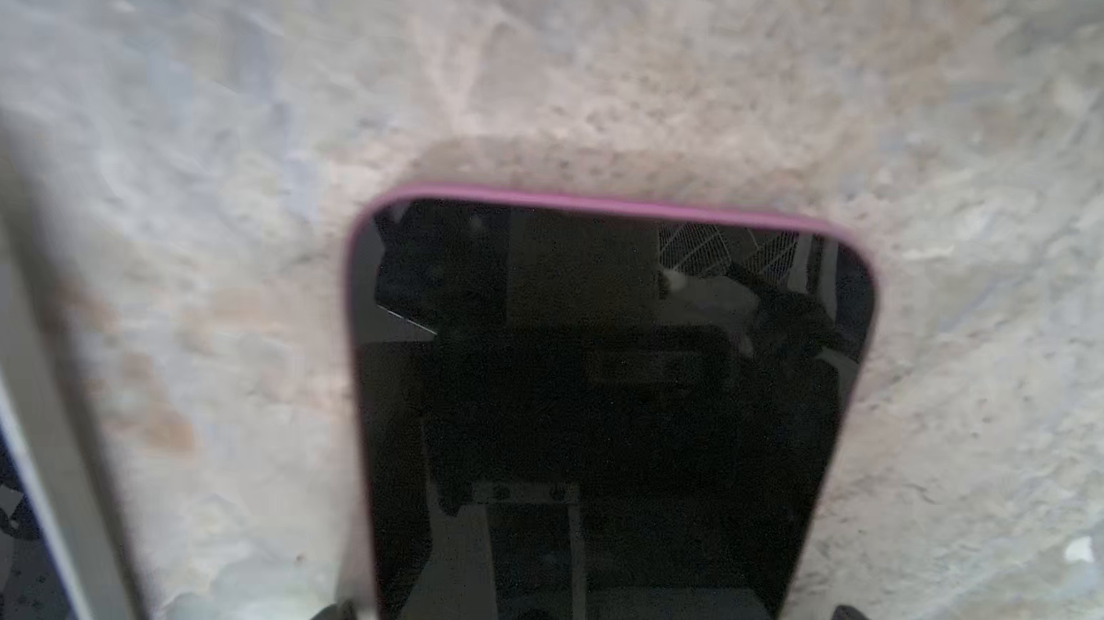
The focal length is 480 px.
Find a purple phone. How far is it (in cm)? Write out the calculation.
Pixel: (611, 358)
Edges: (365, 470), (825, 470)
Span in the image = 825 − 365 = 460 px
Actual span ≈ 8.0 cm
Depth = focal length × actual span ÷ span in the image = 480 × 8.0 ÷ 460 = 8.3 cm
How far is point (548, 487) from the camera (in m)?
0.09
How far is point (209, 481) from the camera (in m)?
0.08
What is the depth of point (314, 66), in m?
0.06
